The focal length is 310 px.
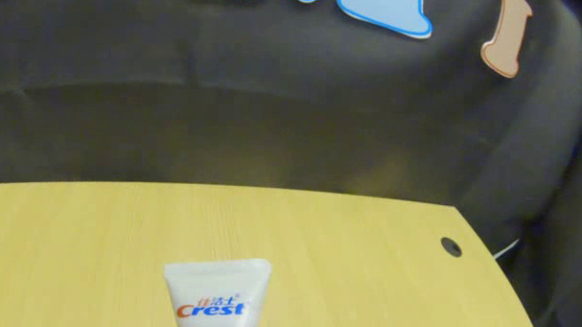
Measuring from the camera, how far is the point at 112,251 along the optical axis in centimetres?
35.8

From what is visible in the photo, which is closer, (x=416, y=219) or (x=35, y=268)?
(x=35, y=268)

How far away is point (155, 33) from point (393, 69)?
447mm

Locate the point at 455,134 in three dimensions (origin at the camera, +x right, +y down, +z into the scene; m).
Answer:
(0.431, -0.112, 0.712)

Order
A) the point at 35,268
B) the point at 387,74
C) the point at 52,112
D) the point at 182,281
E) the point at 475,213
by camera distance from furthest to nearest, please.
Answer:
the point at 475,213, the point at 387,74, the point at 52,112, the point at 35,268, the point at 182,281

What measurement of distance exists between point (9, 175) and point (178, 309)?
0.608 m

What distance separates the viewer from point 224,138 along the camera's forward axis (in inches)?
21.97

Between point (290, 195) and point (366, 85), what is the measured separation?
303 mm

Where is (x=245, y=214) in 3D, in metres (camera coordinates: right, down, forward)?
(-0.079, 0.101, 0.524)

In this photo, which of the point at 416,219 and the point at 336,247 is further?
the point at 416,219

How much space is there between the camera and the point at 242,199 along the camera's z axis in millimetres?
563

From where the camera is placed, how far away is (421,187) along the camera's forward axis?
0.770m

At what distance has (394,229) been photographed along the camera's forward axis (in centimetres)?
62.0

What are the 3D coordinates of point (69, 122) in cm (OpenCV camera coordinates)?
(-38.2, -11.2, 44.1)

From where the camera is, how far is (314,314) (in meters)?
0.357

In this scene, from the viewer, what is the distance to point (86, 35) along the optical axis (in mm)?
388

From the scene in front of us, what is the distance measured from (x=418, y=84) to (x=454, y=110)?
0.464 feet

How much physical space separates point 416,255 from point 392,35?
1.630 feet

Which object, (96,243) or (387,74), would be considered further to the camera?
(387,74)

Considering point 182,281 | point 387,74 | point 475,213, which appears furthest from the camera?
point 475,213

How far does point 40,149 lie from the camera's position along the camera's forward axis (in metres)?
0.436

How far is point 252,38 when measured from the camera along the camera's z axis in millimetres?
489

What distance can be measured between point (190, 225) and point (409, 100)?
54.0cm
